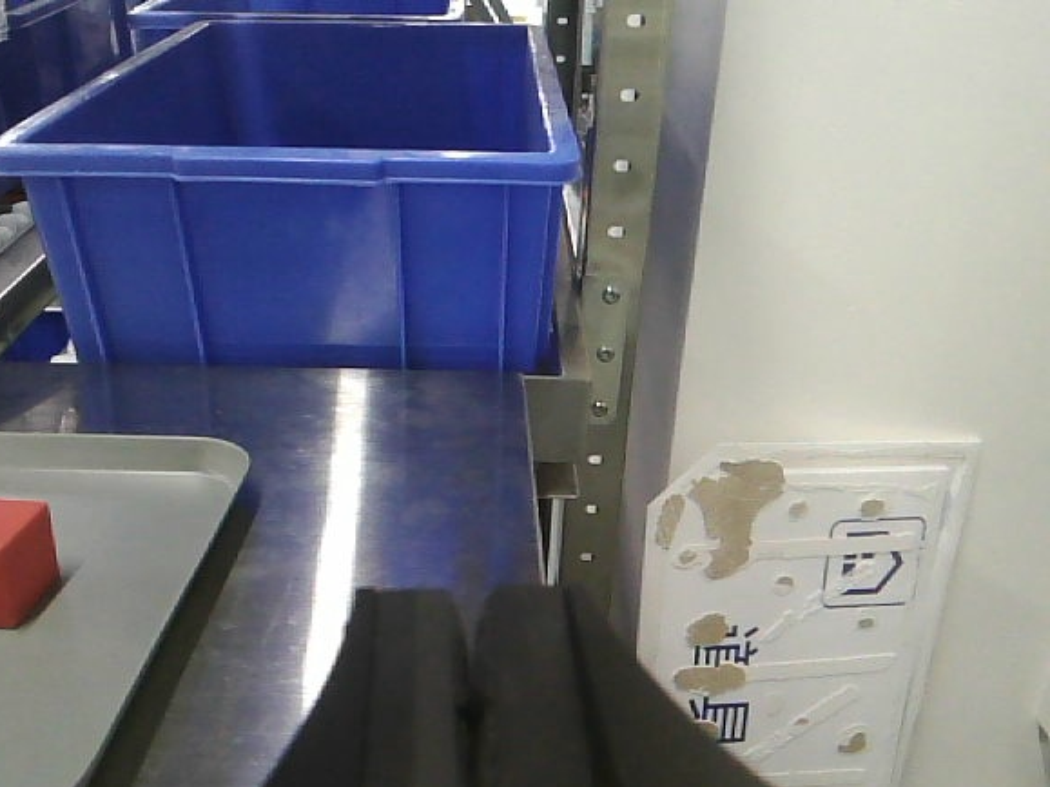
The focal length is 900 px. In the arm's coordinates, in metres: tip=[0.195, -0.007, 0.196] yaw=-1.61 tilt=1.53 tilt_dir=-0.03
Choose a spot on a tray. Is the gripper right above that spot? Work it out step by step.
Tray: at (162, 544)
Spot straight below the gripper: (470, 629)
Gap right in the image ≈ -0.134 m
Gap up in the image ≈ 0.235 m
Image right, in the arm's axes = (cos(yaw), sin(yaw)) = (cos(-1.61), sin(-1.61)) = (-0.039, -0.999)
Image up, in the arm's axes = (-sin(yaw), cos(yaw)) = (0.999, -0.039)
Move = gap right · image right + gap up · image up = -0.134 · (-0.039, -0.999) + 0.235 · (0.999, -0.039) = (0.240, 0.125) m
New position = tip + move = (0.195, -0.007) + (0.240, 0.125) = (0.435, 0.118) m
Length of the move = √(0.240² + 0.125²) = 0.271 m
Lined up (within 0.02 m)? 0.271 ≥ 0.02, so no
